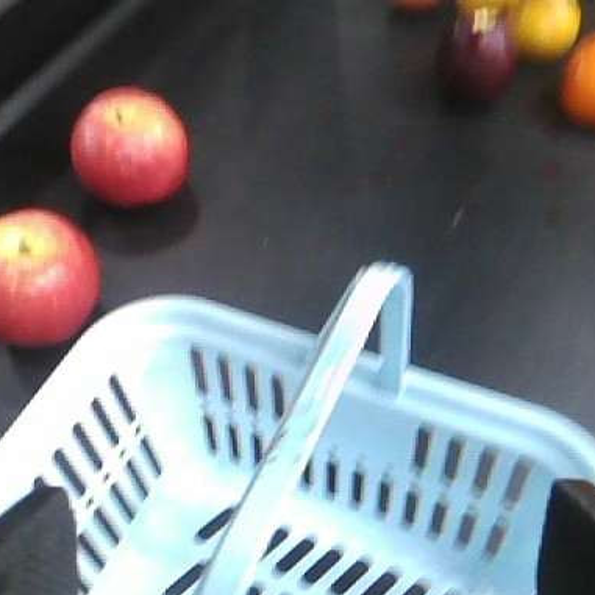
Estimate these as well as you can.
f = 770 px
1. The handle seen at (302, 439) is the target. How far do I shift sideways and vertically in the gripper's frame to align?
left 0.1 centimetres; down 4.9 centimetres
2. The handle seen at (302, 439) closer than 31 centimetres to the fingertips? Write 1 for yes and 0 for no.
1
